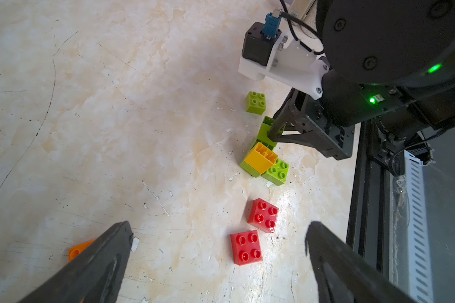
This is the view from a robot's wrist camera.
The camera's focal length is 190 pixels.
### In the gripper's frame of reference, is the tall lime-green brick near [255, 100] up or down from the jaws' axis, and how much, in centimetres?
Down: 2.9 centimeters

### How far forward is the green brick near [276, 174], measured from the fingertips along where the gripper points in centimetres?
16.2 centimeters

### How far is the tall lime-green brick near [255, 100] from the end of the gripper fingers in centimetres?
27.3 centimeters

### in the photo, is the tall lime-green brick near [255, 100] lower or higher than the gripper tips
Higher

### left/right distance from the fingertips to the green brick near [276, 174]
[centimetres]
Right: 9.2 centimeters

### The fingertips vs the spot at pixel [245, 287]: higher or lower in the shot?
Higher

